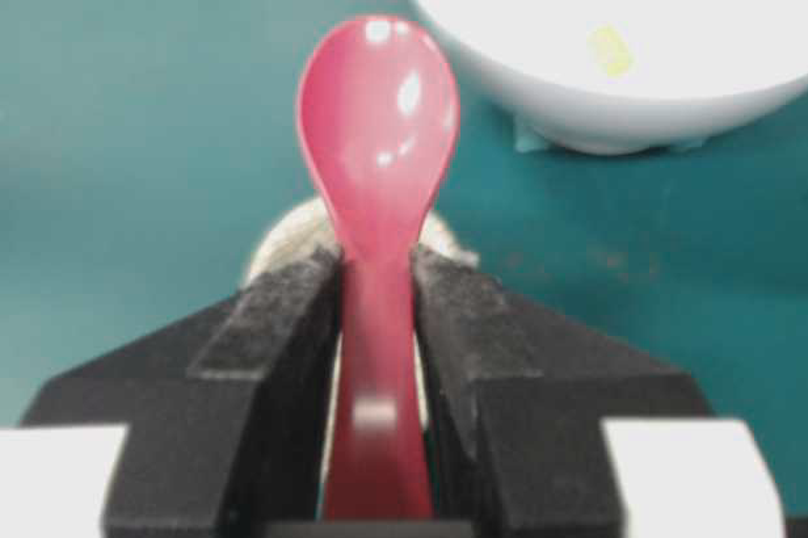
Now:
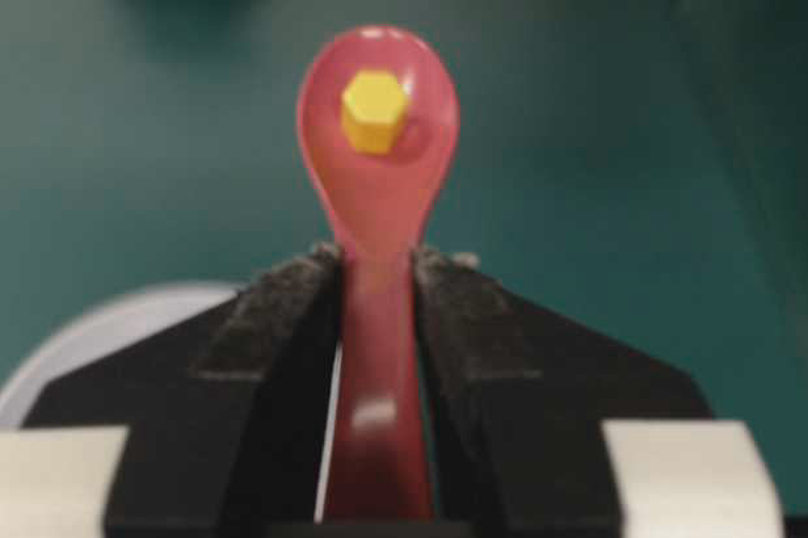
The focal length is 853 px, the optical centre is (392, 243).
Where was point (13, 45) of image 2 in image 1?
out of view
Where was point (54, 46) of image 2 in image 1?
out of view
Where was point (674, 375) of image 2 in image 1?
on the gripper
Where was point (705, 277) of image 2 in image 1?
out of view
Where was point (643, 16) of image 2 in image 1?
out of view
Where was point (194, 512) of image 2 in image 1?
on the gripper
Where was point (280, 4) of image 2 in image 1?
out of view
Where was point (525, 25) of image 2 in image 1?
out of view
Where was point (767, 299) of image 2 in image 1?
out of view
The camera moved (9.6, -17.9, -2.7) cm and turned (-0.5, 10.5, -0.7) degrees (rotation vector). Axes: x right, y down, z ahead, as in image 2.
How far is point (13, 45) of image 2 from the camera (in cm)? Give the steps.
Same point in image 1: out of view, so can't triangulate
Estimated depth ~ 49.0 cm
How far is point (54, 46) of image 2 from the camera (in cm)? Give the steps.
Same point in image 1: out of view, so can't triangulate
Estimated depth ~ 49.4 cm
